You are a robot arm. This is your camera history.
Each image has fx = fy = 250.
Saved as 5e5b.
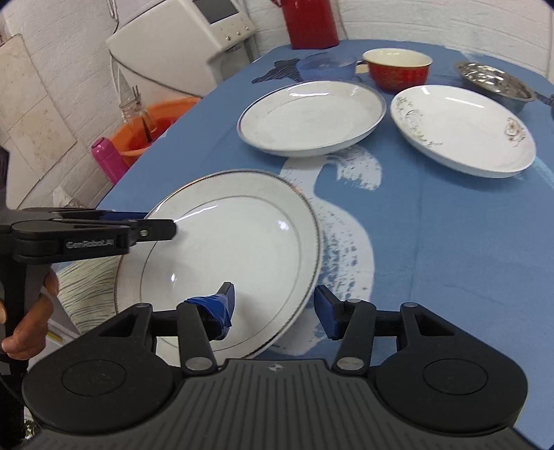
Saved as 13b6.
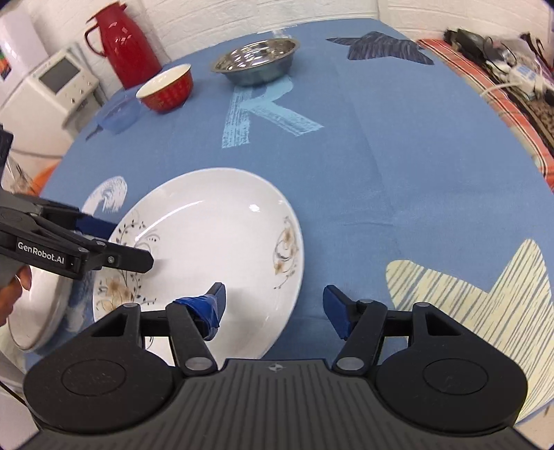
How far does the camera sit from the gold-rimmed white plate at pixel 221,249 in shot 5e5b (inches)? around 7.2 inches
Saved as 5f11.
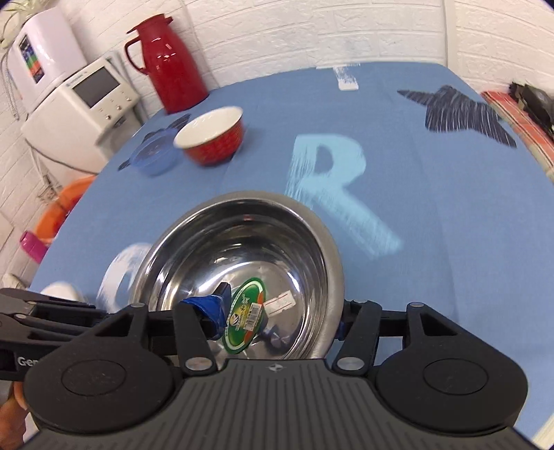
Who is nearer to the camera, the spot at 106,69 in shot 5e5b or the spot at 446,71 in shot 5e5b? the spot at 446,71 in shot 5e5b
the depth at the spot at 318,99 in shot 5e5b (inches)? around 12.9 inches
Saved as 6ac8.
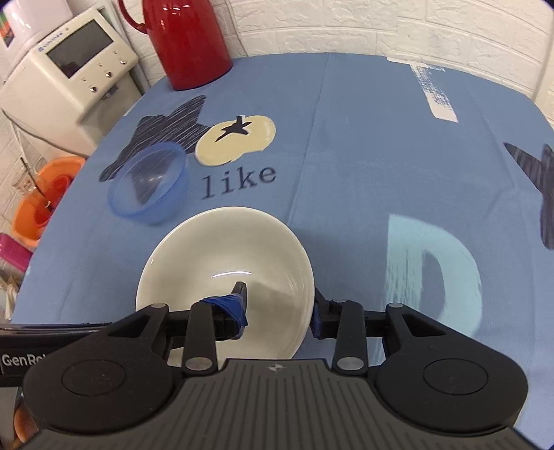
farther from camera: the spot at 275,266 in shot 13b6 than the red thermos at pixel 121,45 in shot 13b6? no
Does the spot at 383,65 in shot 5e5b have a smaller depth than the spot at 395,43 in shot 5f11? yes
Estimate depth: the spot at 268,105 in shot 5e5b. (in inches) around 13.2 inches
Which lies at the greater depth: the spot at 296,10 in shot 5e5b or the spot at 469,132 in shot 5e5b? the spot at 296,10 in shot 5e5b
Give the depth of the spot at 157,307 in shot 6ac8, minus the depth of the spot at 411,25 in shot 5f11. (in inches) -13.8 inches
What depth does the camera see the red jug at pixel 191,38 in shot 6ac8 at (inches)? around 14.1 inches
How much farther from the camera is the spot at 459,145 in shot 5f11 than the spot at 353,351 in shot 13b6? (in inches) 8.2 inches
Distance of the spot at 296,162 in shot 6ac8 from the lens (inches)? around 10.8 inches
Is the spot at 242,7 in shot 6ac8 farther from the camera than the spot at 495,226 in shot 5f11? yes
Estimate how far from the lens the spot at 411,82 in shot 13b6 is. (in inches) around 11.3 inches
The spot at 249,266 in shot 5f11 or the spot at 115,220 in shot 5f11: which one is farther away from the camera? the spot at 115,220 in shot 5f11
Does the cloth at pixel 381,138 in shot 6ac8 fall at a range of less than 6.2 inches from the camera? no
